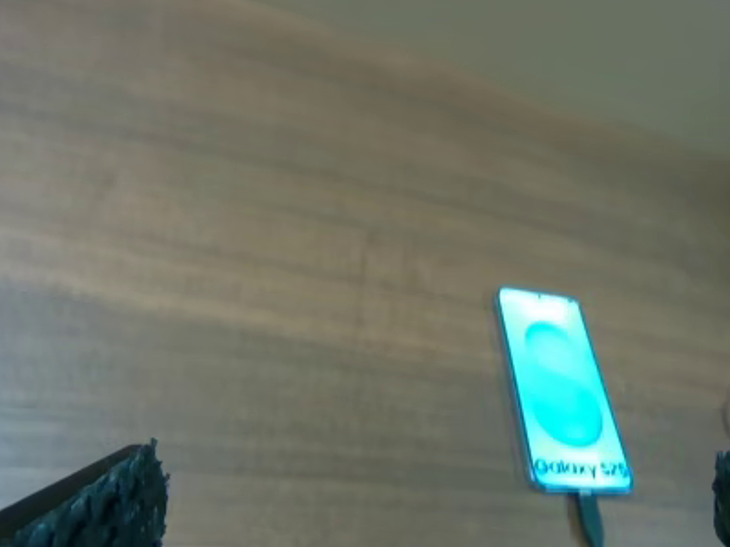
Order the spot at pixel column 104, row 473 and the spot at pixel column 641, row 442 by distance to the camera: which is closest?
The spot at pixel column 104, row 473, by the look of it.
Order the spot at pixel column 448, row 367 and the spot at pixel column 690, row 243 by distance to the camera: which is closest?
The spot at pixel column 448, row 367, by the look of it.
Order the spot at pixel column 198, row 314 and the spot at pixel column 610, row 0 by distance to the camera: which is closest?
The spot at pixel column 198, row 314, by the look of it.
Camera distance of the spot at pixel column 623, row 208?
It's about 21.7 inches away.
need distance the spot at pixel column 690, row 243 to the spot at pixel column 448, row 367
The distance is about 13.3 inches.
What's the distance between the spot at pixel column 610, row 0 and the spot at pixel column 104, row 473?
About 25.2 inches apart.
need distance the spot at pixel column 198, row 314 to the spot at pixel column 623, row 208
I'd say 16.2 inches.
